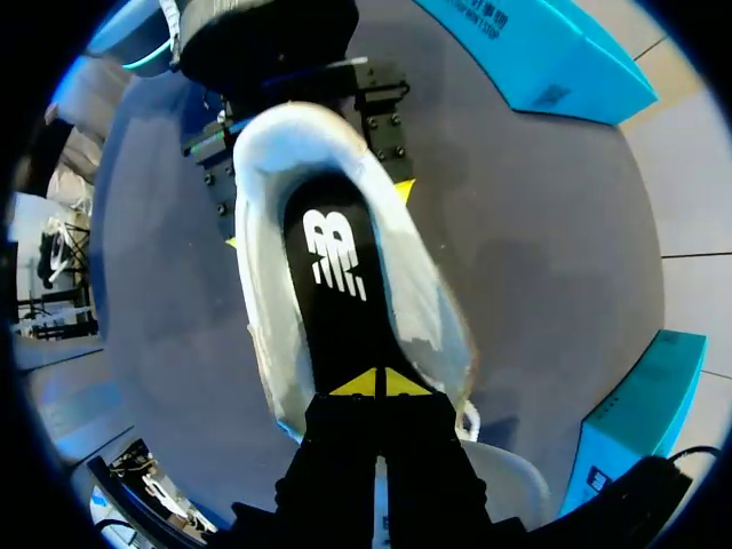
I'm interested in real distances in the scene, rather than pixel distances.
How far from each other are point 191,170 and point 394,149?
0.215 meters

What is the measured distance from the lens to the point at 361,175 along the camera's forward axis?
94mm

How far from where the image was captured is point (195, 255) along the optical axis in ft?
0.574

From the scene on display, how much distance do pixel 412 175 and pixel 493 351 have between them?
0.161 metres

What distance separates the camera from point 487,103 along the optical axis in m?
0.191

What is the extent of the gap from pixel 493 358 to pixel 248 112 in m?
0.257

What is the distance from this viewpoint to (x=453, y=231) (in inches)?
7.44

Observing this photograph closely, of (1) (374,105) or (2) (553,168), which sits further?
(2) (553,168)

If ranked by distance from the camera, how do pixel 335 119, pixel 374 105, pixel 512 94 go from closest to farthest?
pixel 335 119, pixel 374 105, pixel 512 94

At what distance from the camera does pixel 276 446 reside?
0.592 feet

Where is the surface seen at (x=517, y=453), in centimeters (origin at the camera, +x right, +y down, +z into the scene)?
(16.1, 20.4, 19.7)

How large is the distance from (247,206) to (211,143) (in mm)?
57

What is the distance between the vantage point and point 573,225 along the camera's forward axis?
0.198 metres

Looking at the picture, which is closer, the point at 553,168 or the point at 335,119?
the point at 335,119

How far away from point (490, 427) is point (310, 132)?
27.2 cm

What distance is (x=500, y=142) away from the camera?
0.192 metres

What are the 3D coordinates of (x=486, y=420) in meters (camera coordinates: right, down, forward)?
(0.103, 0.137, 0.193)

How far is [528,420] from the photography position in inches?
7.75

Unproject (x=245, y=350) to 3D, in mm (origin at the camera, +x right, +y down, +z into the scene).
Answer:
(-118, 60, 179)

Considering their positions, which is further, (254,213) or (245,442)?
(245,442)

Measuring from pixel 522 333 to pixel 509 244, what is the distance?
0.274 feet

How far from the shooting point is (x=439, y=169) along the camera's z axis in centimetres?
18.8

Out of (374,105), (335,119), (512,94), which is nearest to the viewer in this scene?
(335,119)
